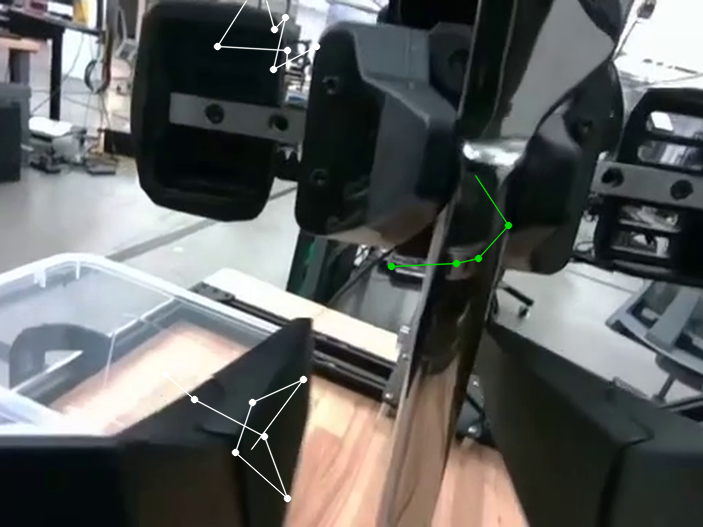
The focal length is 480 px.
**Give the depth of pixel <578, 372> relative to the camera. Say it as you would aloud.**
seventy-eight millimetres

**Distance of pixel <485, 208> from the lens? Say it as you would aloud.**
eighty-four millimetres

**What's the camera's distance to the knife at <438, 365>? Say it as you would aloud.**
ninety-one millimetres

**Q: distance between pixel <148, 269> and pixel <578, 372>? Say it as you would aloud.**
two thousand six hundred twenty-three millimetres

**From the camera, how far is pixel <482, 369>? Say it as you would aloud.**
one hundred three millimetres

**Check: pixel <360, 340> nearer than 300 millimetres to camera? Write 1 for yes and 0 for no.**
0

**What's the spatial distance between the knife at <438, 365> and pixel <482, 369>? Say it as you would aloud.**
seventeen millimetres

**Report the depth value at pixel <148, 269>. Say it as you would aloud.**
two thousand four hundred sixty-four millimetres

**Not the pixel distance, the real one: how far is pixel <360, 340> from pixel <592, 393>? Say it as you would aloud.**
six hundred sixty-seven millimetres

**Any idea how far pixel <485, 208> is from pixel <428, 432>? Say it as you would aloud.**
forty-six millimetres

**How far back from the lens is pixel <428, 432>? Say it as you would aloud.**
ninety-five millimetres

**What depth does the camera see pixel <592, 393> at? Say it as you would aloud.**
seventy-one millimetres

